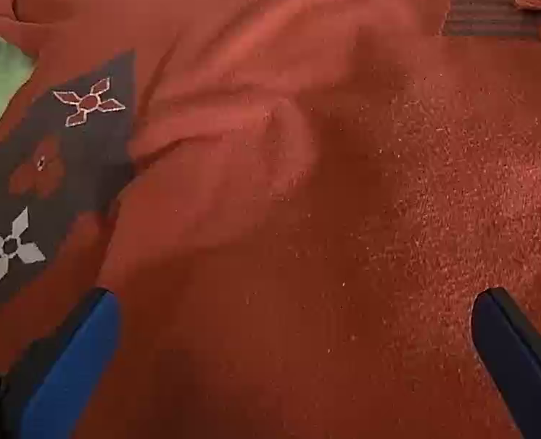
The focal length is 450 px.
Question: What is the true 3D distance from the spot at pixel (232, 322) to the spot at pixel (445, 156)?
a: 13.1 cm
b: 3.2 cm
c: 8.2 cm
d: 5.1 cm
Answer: a

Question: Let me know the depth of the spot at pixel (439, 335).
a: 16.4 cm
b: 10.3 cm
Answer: a

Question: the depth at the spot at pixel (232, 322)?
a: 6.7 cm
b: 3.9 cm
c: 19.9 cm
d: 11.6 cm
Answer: c

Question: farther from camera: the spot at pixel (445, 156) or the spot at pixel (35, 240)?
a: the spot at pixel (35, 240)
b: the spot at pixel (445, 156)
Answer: a

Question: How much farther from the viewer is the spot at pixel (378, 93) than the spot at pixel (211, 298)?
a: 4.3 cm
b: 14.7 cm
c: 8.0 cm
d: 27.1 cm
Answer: a

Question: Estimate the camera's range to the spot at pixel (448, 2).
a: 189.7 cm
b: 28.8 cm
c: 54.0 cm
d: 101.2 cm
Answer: b

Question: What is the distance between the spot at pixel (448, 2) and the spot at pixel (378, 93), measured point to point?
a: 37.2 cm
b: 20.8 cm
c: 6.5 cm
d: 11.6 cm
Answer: d

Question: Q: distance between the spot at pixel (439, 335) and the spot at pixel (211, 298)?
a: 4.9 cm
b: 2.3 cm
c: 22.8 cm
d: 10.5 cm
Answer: d

